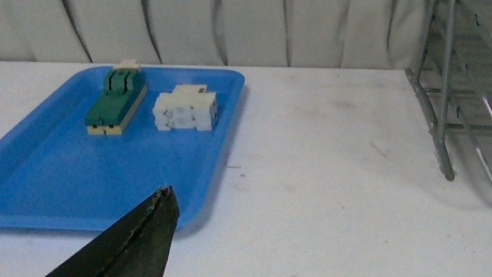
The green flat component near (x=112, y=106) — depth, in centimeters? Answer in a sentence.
The green flat component near (x=112, y=106) sits 58.2 cm from the camera.
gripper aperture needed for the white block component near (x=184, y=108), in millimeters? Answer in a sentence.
The white block component near (x=184, y=108) is approximately 83 mm in width.
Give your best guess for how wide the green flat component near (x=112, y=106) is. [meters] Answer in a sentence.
The span of the green flat component near (x=112, y=106) from edge to edge is 0.054 m.
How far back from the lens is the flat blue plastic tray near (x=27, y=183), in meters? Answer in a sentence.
The depth of the flat blue plastic tray near (x=27, y=183) is 0.495 m.
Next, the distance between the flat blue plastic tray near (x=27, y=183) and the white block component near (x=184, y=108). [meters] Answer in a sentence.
The 3D distance between the flat blue plastic tray near (x=27, y=183) and the white block component near (x=184, y=108) comes to 0.200 m.
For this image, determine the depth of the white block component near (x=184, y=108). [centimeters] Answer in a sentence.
The white block component near (x=184, y=108) appears at a camera distance of 56.7 cm.
